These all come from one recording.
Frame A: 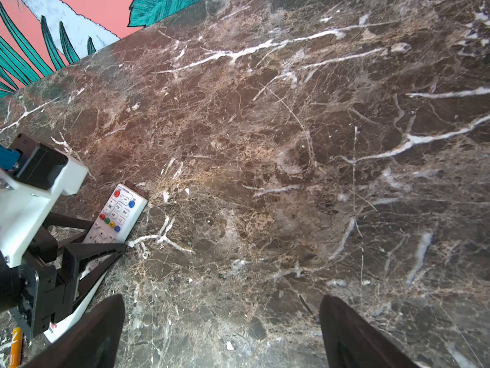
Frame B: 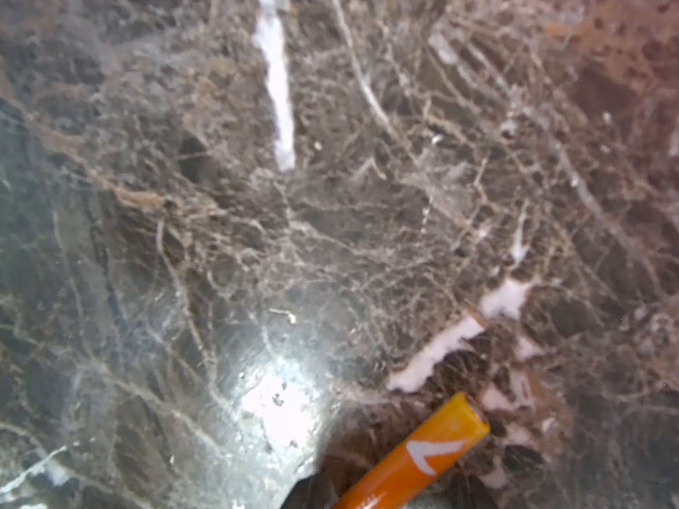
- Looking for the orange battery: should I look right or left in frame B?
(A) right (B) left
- A
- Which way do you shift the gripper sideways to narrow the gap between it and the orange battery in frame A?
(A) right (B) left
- B
